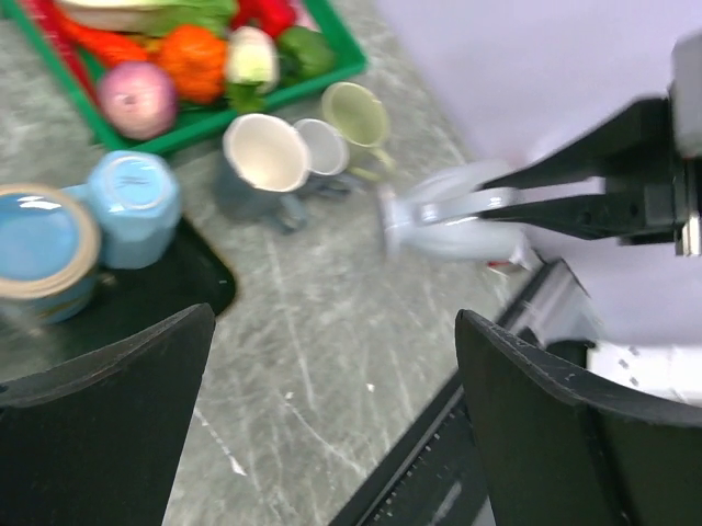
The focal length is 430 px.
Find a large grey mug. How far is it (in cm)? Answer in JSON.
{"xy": [264, 161], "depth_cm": 42.9}
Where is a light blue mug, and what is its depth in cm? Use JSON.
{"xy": [129, 192], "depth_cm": 33.7}
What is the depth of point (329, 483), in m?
0.47
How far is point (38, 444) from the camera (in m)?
0.07
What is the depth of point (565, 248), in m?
0.79
